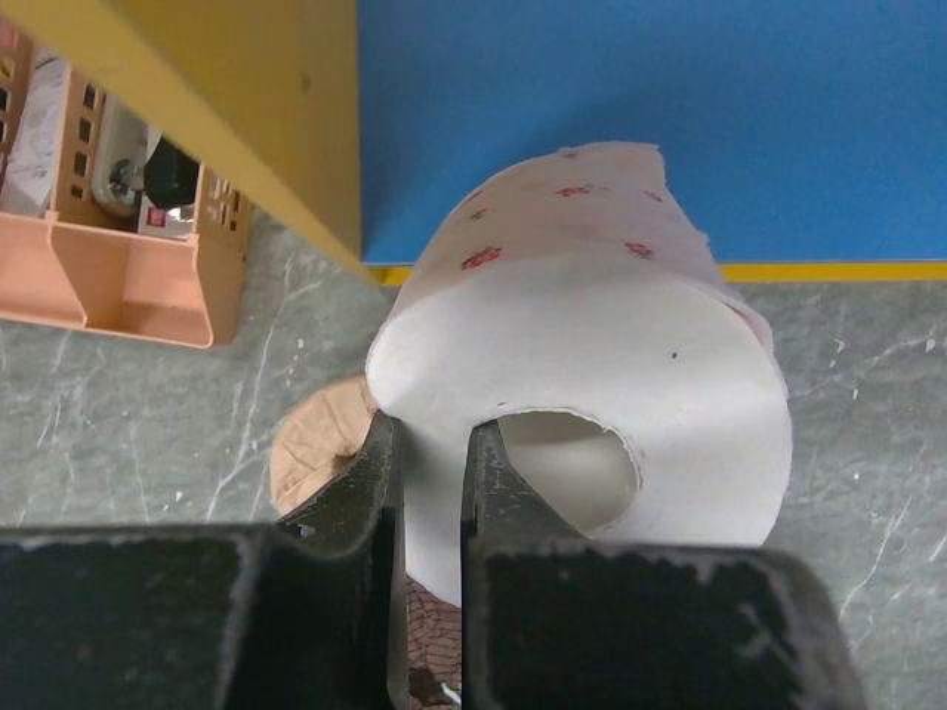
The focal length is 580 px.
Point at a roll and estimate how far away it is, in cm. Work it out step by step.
Pixel: (567, 311)
Endpoints: (378, 402), (767, 326)
Size in the image = sqrt((767 - 378)**2 + (402 - 326)**2) = 396 px
Actual size ~ 8.3 cm
Distance = focal length * actual size / size in the image = 580 * 8.3 / 396 = 12.2 cm
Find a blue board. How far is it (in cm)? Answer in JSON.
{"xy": [793, 117], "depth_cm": 30.0}
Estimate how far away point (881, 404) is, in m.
0.47
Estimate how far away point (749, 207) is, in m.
0.30
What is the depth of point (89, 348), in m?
0.42
